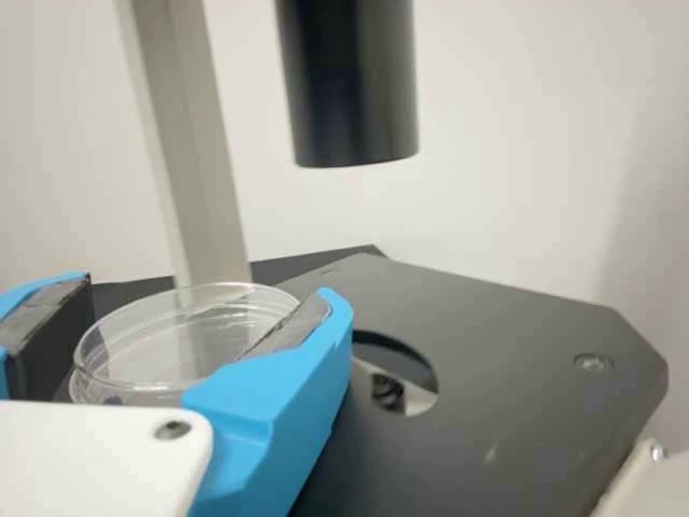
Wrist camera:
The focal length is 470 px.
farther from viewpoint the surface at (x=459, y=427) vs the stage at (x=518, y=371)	stage at (x=518, y=371)
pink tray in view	No.
